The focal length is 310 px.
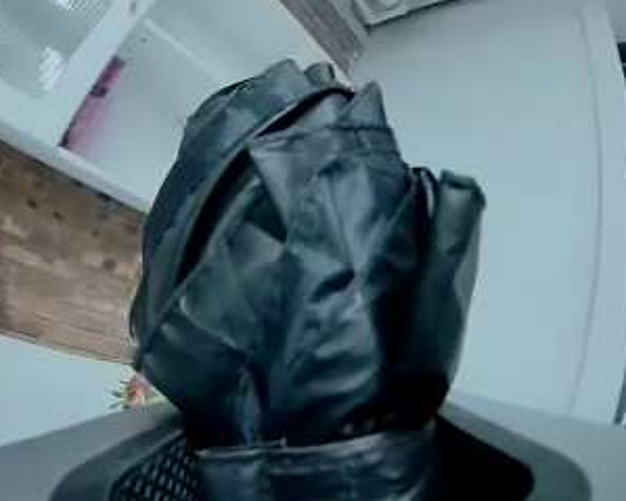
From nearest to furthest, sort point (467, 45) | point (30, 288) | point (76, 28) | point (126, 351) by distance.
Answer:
point (76, 28) → point (30, 288) → point (126, 351) → point (467, 45)

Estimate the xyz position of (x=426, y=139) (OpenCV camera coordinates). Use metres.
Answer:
(0.415, -0.405, 1.076)

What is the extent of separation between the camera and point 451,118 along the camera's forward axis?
103.7cm

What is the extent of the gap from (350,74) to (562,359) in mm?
1524

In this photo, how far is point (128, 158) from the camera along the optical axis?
772 mm

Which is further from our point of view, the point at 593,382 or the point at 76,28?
the point at 593,382

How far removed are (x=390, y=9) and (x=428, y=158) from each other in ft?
2.661

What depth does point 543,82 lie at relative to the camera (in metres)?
0.839

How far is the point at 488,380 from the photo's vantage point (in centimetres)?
70.1

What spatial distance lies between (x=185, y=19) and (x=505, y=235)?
1.143 metres

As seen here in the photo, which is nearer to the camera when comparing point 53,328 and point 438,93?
point 53,328

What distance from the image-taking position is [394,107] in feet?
4.050

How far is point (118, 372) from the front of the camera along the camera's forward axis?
80.3cm

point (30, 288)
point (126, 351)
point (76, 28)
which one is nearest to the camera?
point (76, 28)

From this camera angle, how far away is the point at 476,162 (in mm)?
920

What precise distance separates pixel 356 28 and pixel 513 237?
4.633 ft

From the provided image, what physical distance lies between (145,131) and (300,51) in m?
0.523

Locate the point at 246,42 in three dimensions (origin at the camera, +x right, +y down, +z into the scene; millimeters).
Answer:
(-226, -683, 912)

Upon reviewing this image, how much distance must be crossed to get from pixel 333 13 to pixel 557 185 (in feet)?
4.351

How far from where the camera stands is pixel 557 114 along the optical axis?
30.71 inches

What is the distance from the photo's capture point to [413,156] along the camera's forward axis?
108.8 centimetres

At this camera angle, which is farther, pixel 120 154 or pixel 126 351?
pixel 126 351

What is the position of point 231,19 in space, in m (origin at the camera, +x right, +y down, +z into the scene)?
(-0.258, -0.710, 0.823)
